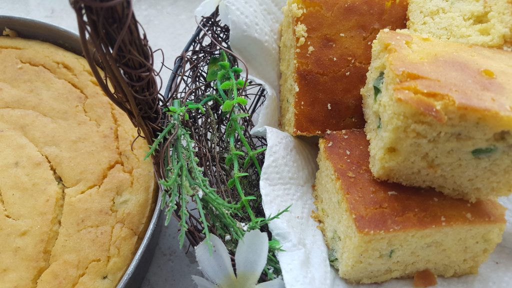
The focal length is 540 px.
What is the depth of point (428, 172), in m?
0.23
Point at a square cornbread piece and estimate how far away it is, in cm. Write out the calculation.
Pixel: (395, 221)
Endpoints: (315, 187), (487, 256)
Apparent size = √((487 - 315)² + (256 - 187)²) = 185 px
True size ≈ 7.8 cm
Depth = focal length · true size / apparent size = 540 · 7.8 / 185 = 22.8 cm
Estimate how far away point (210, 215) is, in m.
0.23
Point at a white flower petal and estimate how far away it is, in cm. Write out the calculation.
Pixel: (251, 256)
Endpoints: (246, 282), (257, 230)
Apparent size = √((257 - 246)² + (282 - 230)²) = 53 px
True size ≈ 2.1 cm
Depth = focal length · true size / apparent size = 540 · 2.1 / 53 = 21.4 cm
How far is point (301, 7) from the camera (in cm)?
26.4
